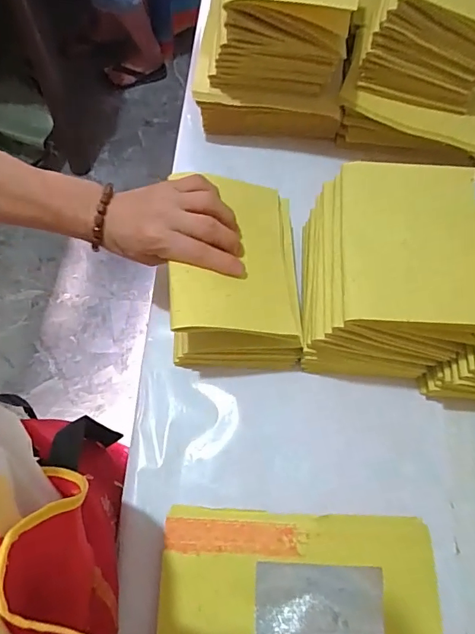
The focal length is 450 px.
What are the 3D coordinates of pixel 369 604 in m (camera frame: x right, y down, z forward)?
(0.108, 0.236, 0.366)

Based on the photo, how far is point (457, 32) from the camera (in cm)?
43.1

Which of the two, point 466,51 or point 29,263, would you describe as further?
point 29,263

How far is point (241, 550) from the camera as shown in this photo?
36.4cm

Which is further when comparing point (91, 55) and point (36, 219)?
point (91, 55)

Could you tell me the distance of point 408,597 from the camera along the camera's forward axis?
0.376m

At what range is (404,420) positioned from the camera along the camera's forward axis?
1.444 ft

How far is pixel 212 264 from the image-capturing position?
378 mm

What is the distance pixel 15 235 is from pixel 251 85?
124.4cm

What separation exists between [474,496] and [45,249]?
143.5 centimetres

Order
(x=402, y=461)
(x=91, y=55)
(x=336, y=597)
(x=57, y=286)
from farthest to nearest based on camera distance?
(x=91, y=55)
(x=57, y=286)
(x=402, y=461)
(x=336, y=597)

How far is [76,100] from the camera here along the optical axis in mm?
1766

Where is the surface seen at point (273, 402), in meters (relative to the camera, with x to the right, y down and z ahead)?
(0.035, 0.085, 0.443)

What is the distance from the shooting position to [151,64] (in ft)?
6.053

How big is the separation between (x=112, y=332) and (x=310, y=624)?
1.165 meters

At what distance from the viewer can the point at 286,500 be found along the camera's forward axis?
40.6 centimetres

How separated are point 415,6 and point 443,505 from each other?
1.468 feet

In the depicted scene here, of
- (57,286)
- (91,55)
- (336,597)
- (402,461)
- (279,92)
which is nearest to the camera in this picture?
(336,597)

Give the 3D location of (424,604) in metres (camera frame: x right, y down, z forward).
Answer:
(0.156, 0.241, 0.375)

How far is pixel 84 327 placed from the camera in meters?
1.410

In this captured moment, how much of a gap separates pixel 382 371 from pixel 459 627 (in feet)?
0.730

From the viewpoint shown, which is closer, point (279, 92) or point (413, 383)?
point (413, 383)

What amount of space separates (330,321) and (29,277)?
52.40 inches
